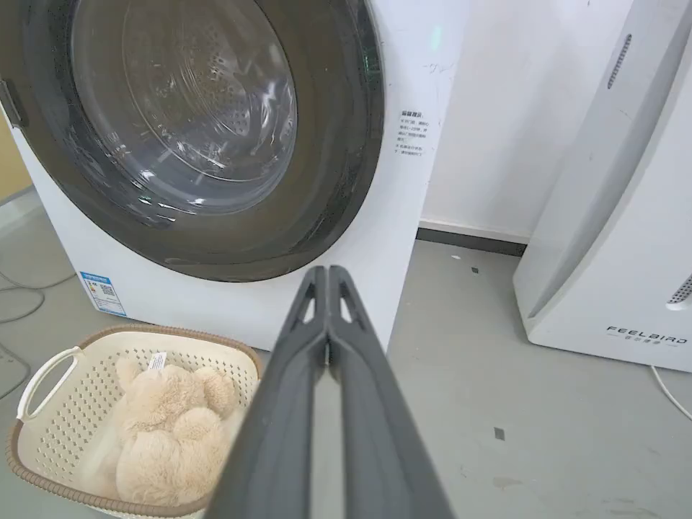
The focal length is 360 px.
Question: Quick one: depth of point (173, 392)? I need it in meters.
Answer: 0.493 m.

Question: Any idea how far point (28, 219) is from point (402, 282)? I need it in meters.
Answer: 1.210 m.

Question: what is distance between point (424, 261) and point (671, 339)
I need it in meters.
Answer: 0.525 m.

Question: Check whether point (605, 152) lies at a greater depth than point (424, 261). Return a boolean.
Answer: False

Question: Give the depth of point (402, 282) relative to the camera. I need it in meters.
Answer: 0.508 m.

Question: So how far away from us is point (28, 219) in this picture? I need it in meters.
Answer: 1.025 m.

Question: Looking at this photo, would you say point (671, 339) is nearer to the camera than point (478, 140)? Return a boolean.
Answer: True

